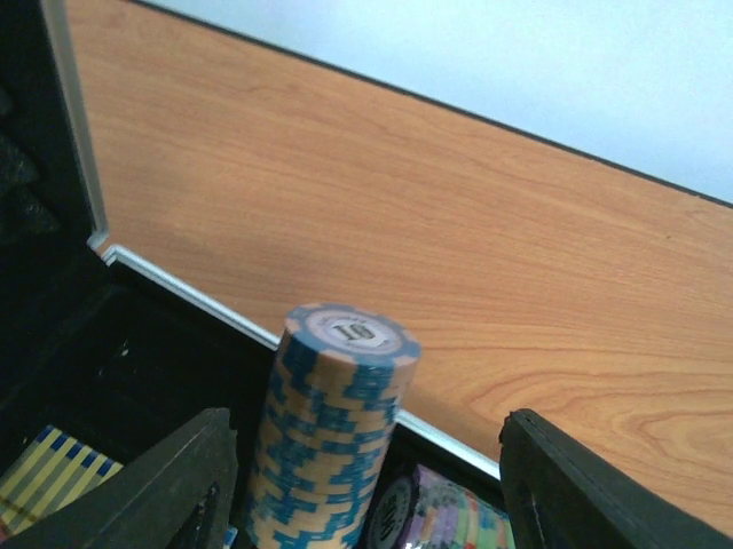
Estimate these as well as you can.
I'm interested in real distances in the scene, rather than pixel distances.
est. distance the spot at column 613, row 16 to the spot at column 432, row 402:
25 cm
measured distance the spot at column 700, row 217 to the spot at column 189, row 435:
40 cm
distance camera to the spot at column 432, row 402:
20 cm
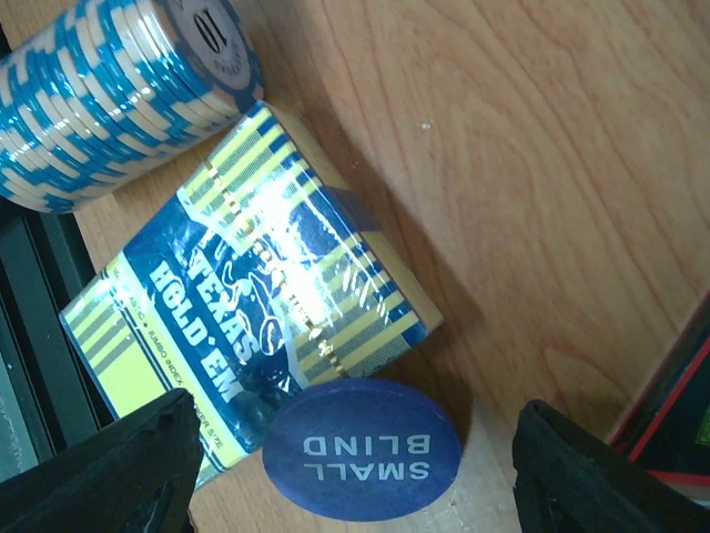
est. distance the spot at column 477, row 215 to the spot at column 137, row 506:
9 cm
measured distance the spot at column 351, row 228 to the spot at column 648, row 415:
7 cm
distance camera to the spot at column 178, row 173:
13 cm
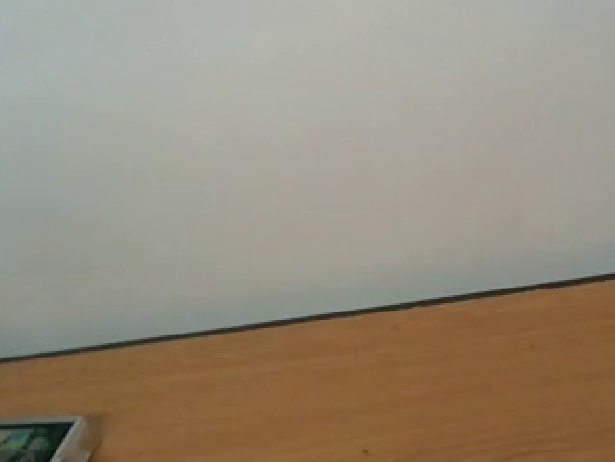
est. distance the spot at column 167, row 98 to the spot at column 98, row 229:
16 cm
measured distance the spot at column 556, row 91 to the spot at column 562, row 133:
4 cm
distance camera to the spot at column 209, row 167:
64 cm
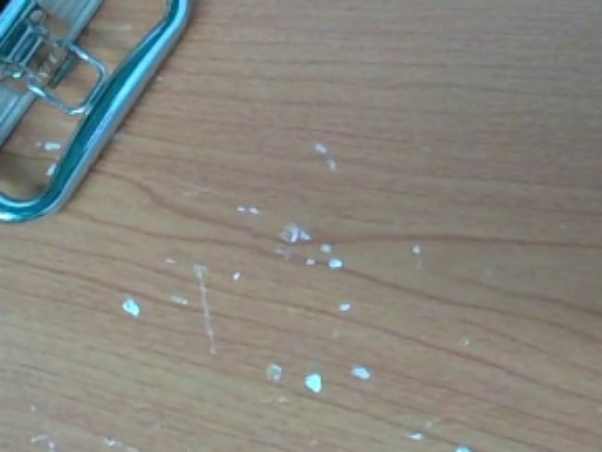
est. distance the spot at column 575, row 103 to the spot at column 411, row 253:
6 cm
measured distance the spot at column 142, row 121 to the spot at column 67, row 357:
8 cm
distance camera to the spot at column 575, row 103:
23 cm
